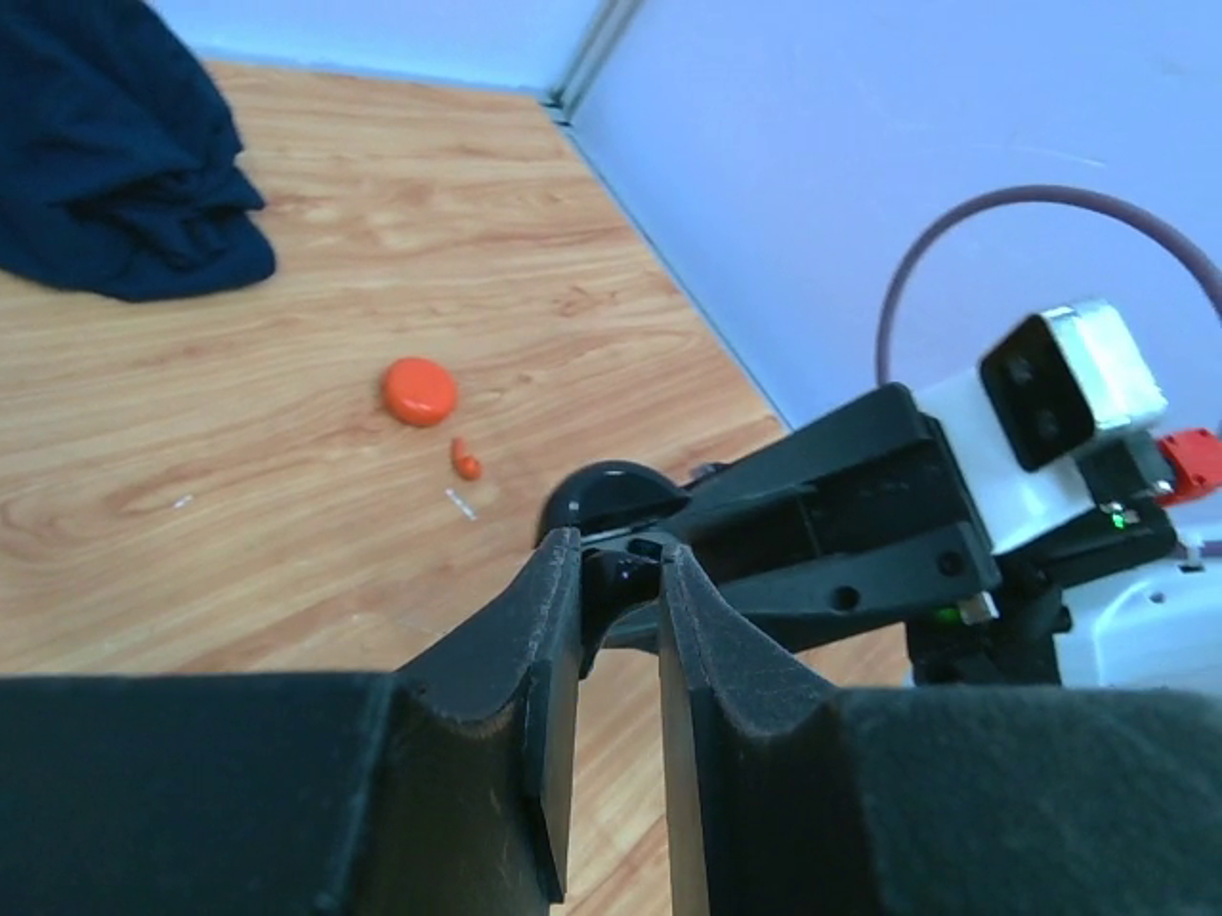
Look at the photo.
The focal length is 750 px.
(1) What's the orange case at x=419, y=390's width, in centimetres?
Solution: About 4.8 cm across.
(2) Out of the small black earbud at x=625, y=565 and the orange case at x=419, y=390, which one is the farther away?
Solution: The orange case is further away.
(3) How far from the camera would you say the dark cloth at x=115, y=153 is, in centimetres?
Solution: Around 39.5 cm.
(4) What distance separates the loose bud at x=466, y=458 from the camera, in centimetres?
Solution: Close to 48.8 cm.
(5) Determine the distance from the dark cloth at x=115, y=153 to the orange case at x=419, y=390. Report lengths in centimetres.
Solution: It comes to 20.4 cm.
